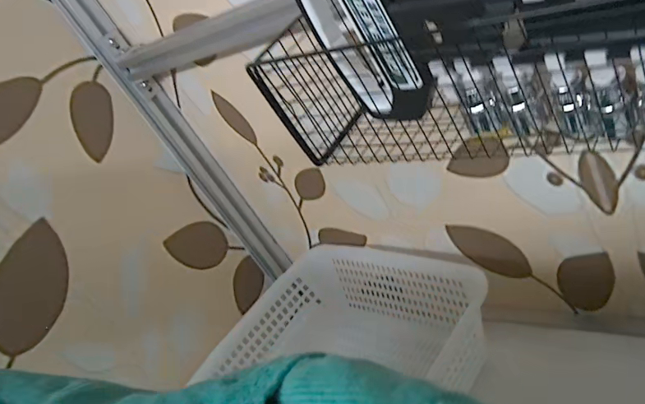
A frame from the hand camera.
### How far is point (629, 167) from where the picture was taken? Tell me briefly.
Looks like 448 mm.

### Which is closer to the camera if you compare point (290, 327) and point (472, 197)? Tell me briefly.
Point (472, 197), it seems.

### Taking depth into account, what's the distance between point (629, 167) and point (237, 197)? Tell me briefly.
Roughly 625 mm in a straight line.

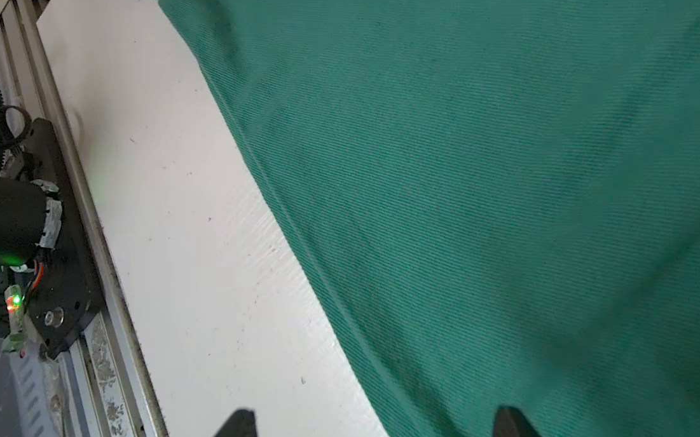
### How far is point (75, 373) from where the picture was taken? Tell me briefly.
Looks like 323 mm.

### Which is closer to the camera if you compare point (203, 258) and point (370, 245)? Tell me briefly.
Point (370, 245), it seems.

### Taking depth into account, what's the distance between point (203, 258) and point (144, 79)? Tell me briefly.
Roughly 156 mm in a straight line.

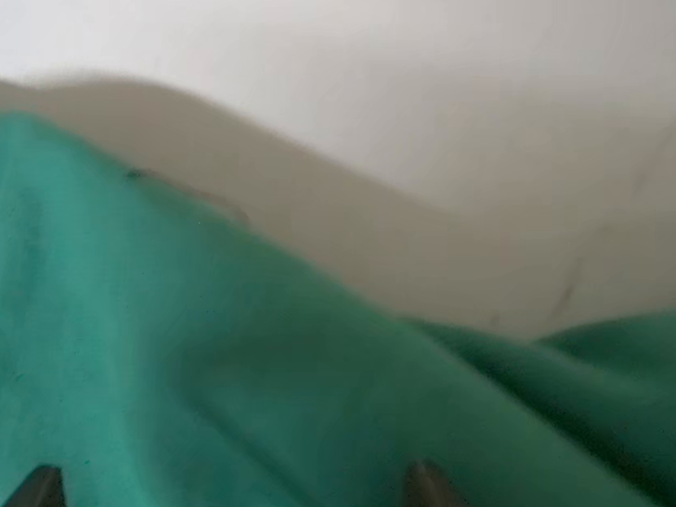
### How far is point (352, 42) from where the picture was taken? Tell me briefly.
Looks like 151 mm.

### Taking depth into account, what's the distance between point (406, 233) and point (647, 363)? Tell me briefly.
Roughly 55 mm in a straight line.

